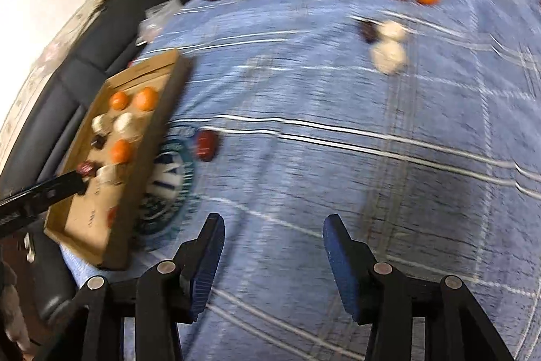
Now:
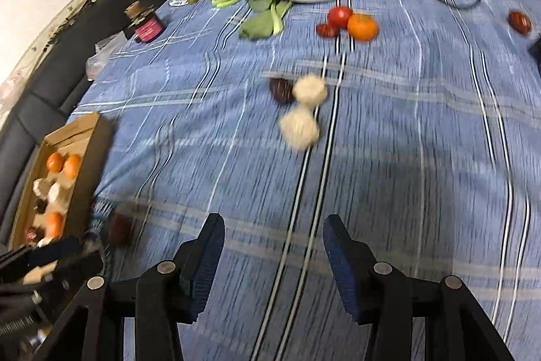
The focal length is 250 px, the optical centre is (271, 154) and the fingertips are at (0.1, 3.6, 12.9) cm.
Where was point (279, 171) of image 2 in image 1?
[375, 88]
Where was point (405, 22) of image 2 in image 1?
out of view
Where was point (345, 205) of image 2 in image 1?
[431, 116]
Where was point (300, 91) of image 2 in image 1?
[385, 32]
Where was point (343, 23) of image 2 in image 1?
out of view
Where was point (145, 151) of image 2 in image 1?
[234, 78]
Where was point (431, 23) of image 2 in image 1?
out of view
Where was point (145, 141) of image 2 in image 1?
[232, 71]
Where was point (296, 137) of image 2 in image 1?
[390, 62]
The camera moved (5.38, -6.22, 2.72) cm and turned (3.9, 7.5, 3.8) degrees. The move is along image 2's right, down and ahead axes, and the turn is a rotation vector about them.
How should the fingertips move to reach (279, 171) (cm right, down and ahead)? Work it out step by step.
Match in image 1: (375, 88)
Lens distortion: too large to triangulate
Depth ≈ 19.1 cm
Right of the camera = (x − centre x) × depth / focal length = (279 − 271) × 19.1 / 250 = 0.6 cm
Down from the camera = (y − centre y) × depth / focal length = (171 − 154) × 19.1 / 250 = 1.3 cm
From the fingertips = (right, down, depth) − fingertips = (0.6, 1.3, 19.1) − (0.1, 3.6, 12.9) = (0.5, -2.3, 6.2) cm
Between the fingers? no
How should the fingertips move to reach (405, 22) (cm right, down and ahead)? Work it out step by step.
Match in image 1: out of view, so can't triangulate
Depth ≈ 20.6 cm
Right of the camera ≈ 13.9 cm
Down from the camera ≈ -13.8 cm
From the fingertips = (right, down, depth) − fingertips = (13.9, -13.8, 20.6) − (0.1, 3.6, 12.9) = (13.8, -17.4, 7.7) cm
Between the fingers? no
